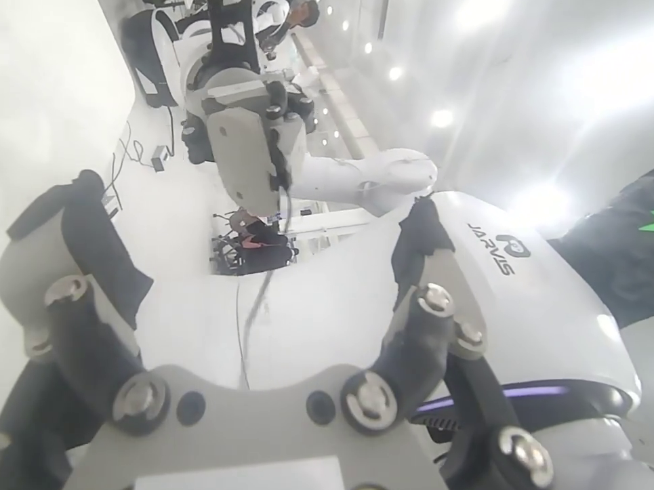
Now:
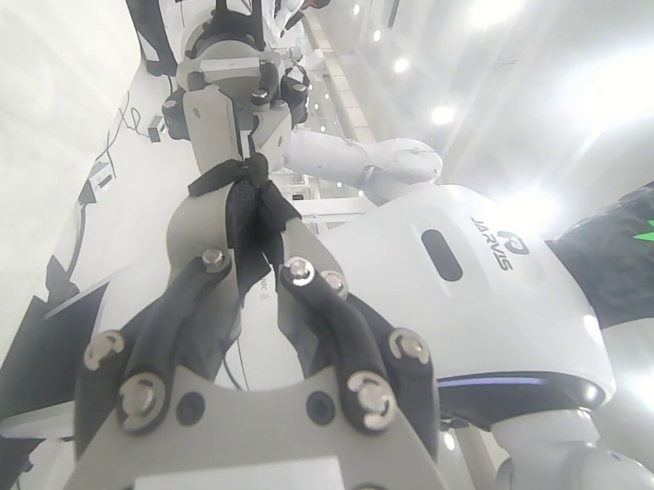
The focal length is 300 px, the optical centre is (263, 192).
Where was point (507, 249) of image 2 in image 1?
[507, 253]
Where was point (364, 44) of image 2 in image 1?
[356, 57]
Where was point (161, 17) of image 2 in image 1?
[157, 53]
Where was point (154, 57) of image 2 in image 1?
[153, 90]
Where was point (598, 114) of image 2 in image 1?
[599, 103]
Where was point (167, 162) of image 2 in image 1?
[173, 189]
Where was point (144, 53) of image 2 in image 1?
[142, 88]
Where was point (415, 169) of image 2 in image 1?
[409, 178]
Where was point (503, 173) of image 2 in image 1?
[511, 170]
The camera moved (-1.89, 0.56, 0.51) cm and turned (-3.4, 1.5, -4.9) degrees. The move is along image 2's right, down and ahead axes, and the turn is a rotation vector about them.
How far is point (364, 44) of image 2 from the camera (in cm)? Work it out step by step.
Match in image 1: (356, 57)
Lens distortion: small
Corrected for the turn = (356, 57) rotated by (3.4, -1.5, 4.9) degrees = (362, 45)
Disparity in x = 362 − 364 = -2 px, too small to triangulate
Estimated depth ≈ 562.1 cm
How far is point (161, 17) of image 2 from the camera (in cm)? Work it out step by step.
Match in image 1: (157, 53)
Lens distortion: small
Corrected for the turn = (157, 53) rotated by (3.4, -1.5, 4.9) degrees = (158, 20)
Disparity in x = 158 − 161 = -3 px, too small to triangulate
Estimated depth ≈ 199.3 cm
